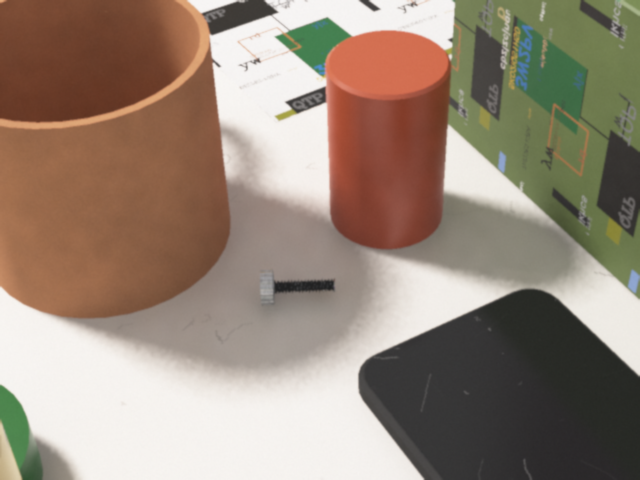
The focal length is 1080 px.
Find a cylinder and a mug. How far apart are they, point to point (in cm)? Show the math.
Cylinder: pixel (387, 137), depth ≈ 35.1 cm
Mug: pixel (114, 174), depth ≈ 32.7 cm
Difference in the image plane ≈ 8.6 cm
Depth difference = 35.1 - 32.7 = 2.4 cm
Straight-line distance = sqrt(difference in the image plane^2 + depth difference^2) = sqrt(8.6^2 + 2.4^2) = 8.9 cm
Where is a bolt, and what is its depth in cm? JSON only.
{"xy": [287, 286], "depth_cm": 36.3}
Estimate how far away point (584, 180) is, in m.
0.367
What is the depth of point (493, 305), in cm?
35.2
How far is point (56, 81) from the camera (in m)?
0.398
